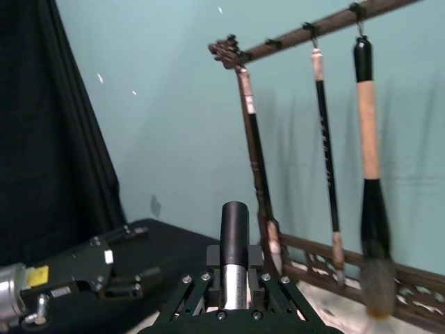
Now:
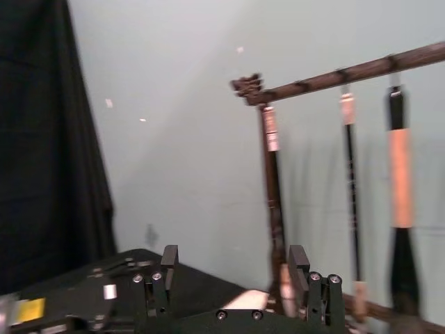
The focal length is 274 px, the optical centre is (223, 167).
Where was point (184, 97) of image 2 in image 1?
[169, 67]
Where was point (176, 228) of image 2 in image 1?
[176, 196]
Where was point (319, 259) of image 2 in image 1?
[308, 215]
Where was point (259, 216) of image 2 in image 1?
[250, 179]
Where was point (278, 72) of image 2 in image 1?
[255, 33]
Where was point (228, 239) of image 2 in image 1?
[223, 202]
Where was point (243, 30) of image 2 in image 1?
out of view
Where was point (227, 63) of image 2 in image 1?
[206, 28]
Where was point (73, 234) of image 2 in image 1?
[81, 209]
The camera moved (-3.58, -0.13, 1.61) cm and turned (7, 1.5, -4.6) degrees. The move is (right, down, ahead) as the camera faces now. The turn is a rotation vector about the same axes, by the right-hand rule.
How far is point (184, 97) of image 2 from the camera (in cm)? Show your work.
In image 1: (169, 67)
Lens distortion: small
Corrected for the turn = (169, 67) rotated by (-7, -1.5, 4.6) degrees = (170, 99)
Disparity in x = 170 − 184 = -14 px
Pixels from centre = 170 − 223 = -53 px
Depth = (focal length × move right − pixels from centre × move ahead) ÷ disparity = (274 × (-3.58) − (-53) × 1.61) ÷ (-14) = (-980.92 − (-85.33)) ÷ (-14) = -895.59 ÷ (-14) = 64.0 cm
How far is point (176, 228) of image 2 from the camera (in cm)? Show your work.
In image 1: (176, 196)
Lens distortion: small
Corrected for the turn = (176, 196) rotated by (-7, -1.5, 4.6) degrees = (164, 226)
Disparity in x = 164 − 176 = -12 px
Pixels from centre = 164 − 223 = -59 px
Depth = (focal length × move right − pixels from centre × move ahead) ÷ disparity = (274 × (-3.58) − (-59) × 1.61) ÷ (-12) = (-980.92 − (-94.99)) ÷ (-12) = -885.93 ÷ (-12) = 73.8 cm
